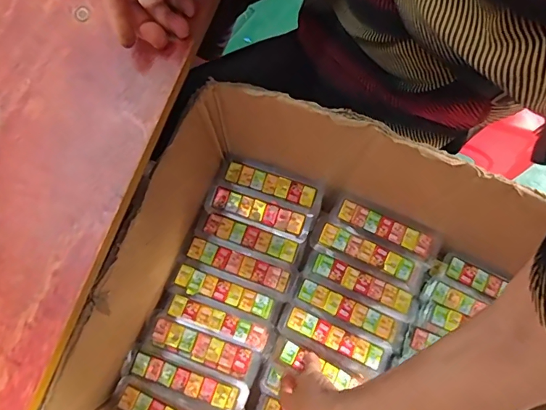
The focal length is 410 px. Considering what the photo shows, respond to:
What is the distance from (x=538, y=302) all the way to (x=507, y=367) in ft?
0.186

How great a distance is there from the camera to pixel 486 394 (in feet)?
0.909

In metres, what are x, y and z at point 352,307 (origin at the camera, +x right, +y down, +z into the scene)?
(0.099, 0.127, 0.521)

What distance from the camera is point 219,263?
1.716ft

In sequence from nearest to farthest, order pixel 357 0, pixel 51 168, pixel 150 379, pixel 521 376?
pixel 521 376, pixel 51 168, pixel 357 0, pixel 150 379

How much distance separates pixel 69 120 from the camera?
0.974 feet

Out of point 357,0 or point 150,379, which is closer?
point 357,0

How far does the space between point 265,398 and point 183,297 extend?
0.561 feet

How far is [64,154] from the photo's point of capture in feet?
0.955

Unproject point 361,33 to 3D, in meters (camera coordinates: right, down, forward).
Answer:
(0.086, -0.168, 0.408)

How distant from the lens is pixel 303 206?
53.9 centimetres

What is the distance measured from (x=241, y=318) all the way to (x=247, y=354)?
43mm

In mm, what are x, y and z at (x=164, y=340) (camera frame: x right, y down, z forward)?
(-132, 163, 496)

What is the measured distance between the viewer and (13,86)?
300 millimetres

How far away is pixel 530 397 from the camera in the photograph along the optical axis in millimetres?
260

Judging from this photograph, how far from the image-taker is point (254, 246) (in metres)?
0.528

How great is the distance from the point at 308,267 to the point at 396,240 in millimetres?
122

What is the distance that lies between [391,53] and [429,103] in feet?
0.205

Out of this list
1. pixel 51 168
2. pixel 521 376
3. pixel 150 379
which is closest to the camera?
pixel 521 376

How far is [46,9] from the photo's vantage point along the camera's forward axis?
0.312 metres

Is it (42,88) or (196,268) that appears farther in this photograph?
(196,268)

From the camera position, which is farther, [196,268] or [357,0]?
[196,268]
